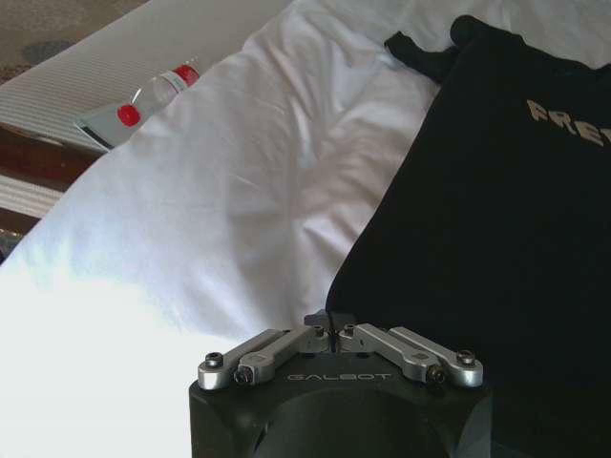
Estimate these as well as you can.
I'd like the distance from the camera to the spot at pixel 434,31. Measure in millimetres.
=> 651 millimetres
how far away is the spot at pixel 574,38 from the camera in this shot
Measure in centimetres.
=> 77.1 centimetres
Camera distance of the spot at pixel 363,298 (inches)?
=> 11.2 inches
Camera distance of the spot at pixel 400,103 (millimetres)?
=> 464 millimetres
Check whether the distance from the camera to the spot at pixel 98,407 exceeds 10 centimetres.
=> yes
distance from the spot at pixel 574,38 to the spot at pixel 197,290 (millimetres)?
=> 926 millimetres
